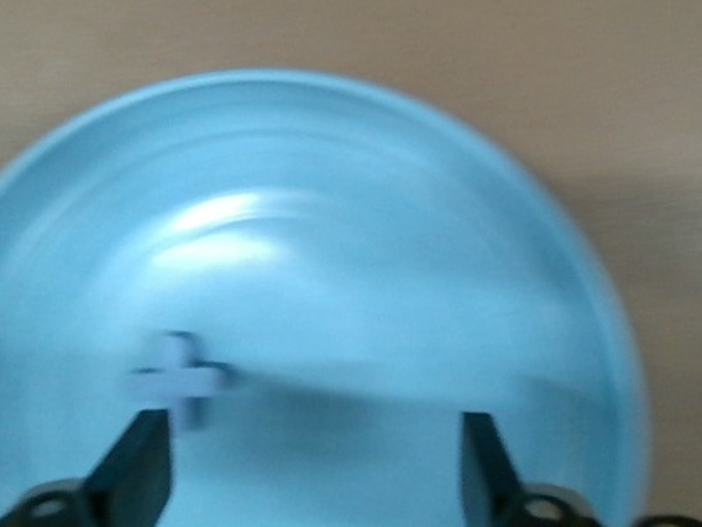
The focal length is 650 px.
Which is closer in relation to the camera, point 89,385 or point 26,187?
point 26,187

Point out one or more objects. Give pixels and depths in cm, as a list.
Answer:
- blue plate [314, 173]: 18.6 cm
- pale cross-shaped letter [175, 376]: 19.1 cm

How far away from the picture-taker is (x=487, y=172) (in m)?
0.172

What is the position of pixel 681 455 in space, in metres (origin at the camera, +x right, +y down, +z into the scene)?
(0.101, 0.059, 0.202)

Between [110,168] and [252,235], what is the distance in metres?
0.044

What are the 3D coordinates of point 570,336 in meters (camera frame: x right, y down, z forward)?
(0.061, 0.020, 0.182)

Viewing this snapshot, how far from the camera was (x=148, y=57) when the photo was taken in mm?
190

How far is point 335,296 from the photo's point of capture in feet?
0.634

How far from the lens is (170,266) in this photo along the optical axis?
193mm

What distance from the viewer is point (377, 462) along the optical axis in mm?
199

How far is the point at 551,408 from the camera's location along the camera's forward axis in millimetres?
190

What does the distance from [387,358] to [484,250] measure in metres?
0.043

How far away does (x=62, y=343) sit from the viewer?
19.3cm

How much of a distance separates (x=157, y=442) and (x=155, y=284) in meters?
0.058

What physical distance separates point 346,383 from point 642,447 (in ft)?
0.303

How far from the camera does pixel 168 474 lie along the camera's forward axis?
15.9cm
